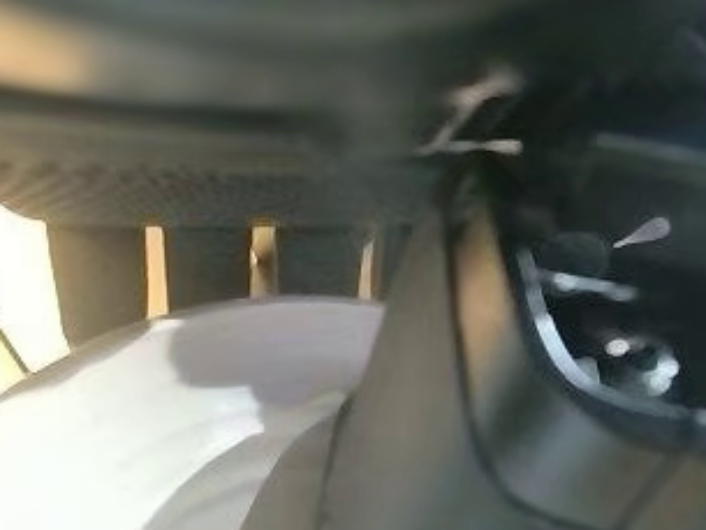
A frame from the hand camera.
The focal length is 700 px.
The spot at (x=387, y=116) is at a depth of 6.5 centimeters.
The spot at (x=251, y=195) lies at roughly 7.8 centimeters from the camera.
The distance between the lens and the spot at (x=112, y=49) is 6.6 centimeters.
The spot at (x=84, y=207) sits 8.3 centimeters from the camera.
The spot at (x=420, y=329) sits 6.5 centimeters from the camera.
